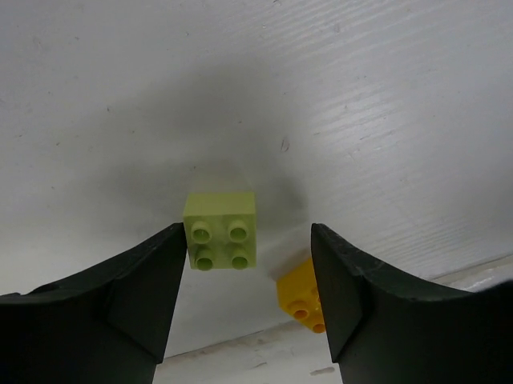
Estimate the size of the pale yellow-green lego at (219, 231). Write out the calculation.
True size ~ 3.5 cm
Opposite edges: (219, 193), (220, 268)
Size in pixels = sqrt((220 - 219)**2 + (268 - 193)**2) = 75 px
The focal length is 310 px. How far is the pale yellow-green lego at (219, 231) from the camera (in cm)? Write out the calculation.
Distance = focal length * true size / size in pixels = 310 * 3.5 / 75 = 14.5 cm
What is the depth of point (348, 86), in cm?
12.7
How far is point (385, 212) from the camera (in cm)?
15.9
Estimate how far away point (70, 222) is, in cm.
15.5
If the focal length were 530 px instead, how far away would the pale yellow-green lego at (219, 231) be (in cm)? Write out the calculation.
Distance = focal length * true size / size in pixels = 530 * 3.5 / 75 = 24.7 cm
